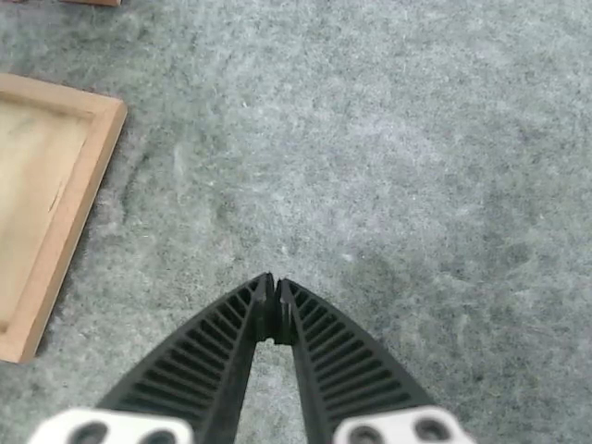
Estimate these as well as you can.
distance from camera to the spot at pixel (481, 400), in mm?
177
What's the depth to the spot at pixel (5, 76), in mm?
204
How far does the spot at pixel (280, 198) lie from the point of view of this shot, in mm?
199
What is the distance between the spot at pixel (280, 198) and the spot at pixel (5, 76), measured point to point, in mm?
149
Please compute the straight-line distance between the spot at pixel (481, 400) and the spot at pixel (502, 413). Report lengths in mm.
10
depth of the spot at pixel (401, 258)
Report lengths in mm.
193
distance camera the spot at pixel (104, 152)
Report lengths in mm.
194
